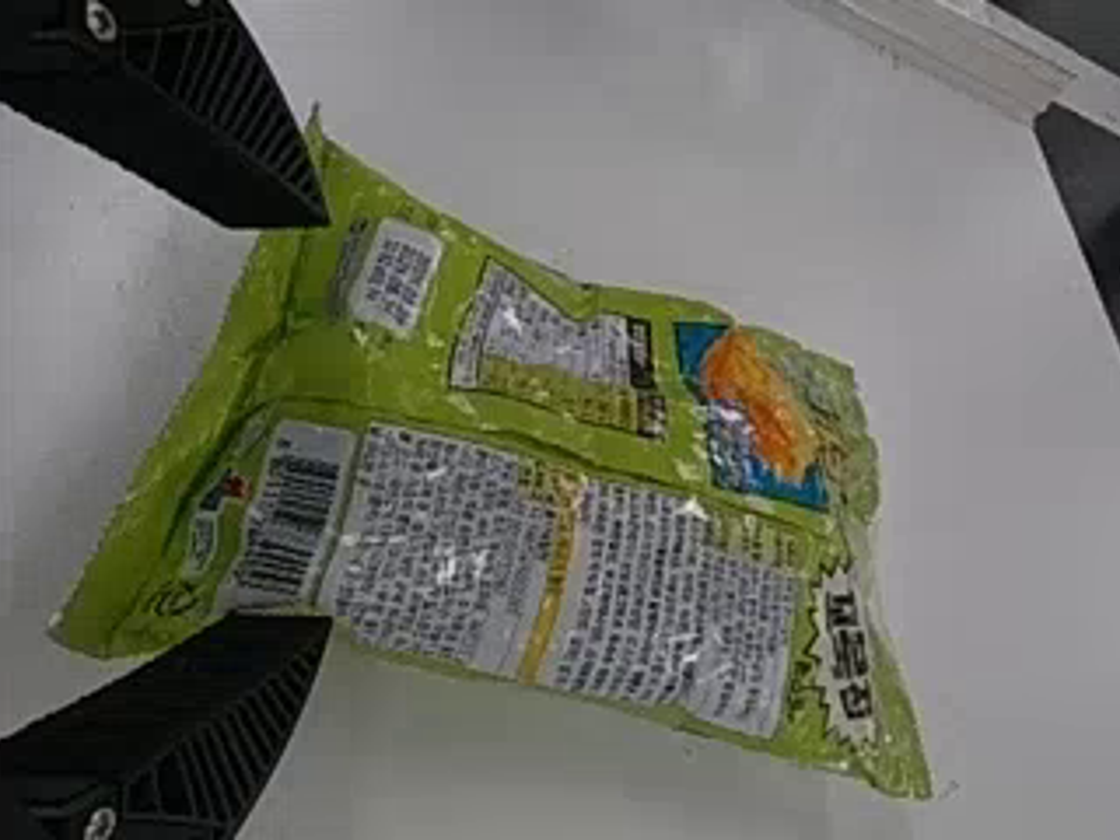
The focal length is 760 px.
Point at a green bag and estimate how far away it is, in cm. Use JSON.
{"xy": [547, 491], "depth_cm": 20.2}
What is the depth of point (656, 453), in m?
0.226
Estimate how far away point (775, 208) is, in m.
0.407
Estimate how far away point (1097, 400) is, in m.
0.444
